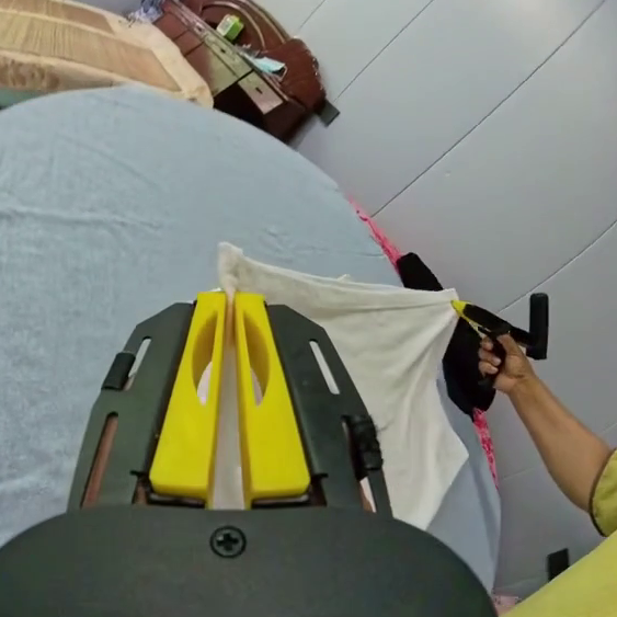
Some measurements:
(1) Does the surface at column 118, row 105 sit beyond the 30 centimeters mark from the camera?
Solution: yes
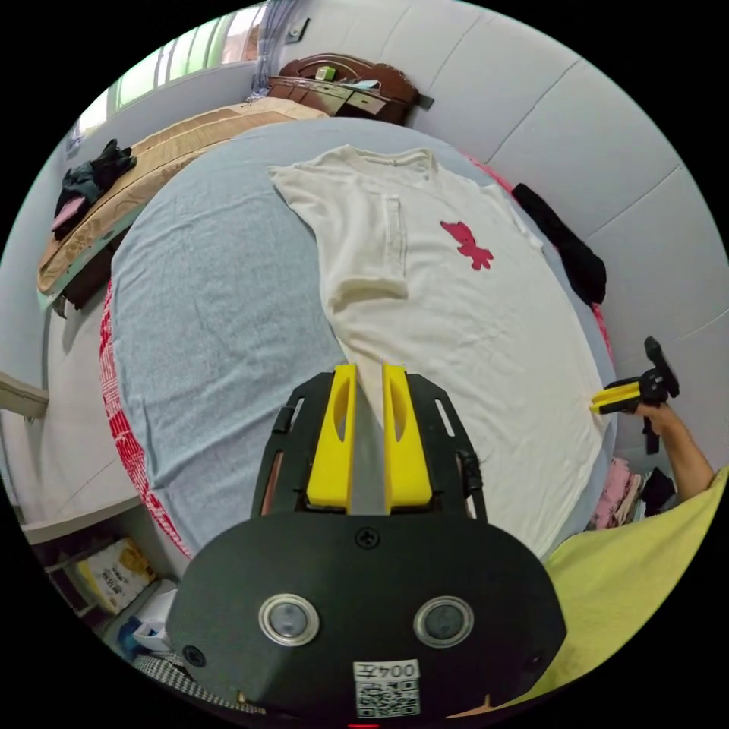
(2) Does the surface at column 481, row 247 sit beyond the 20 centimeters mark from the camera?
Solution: yes
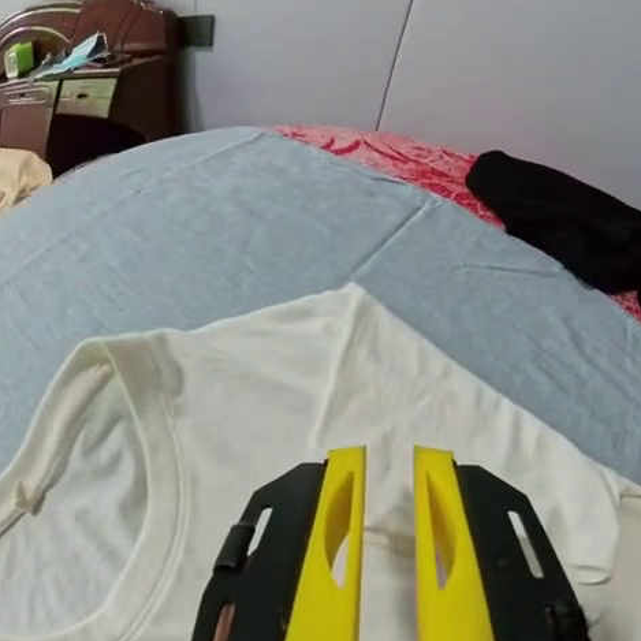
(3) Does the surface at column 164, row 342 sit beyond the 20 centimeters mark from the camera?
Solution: yes
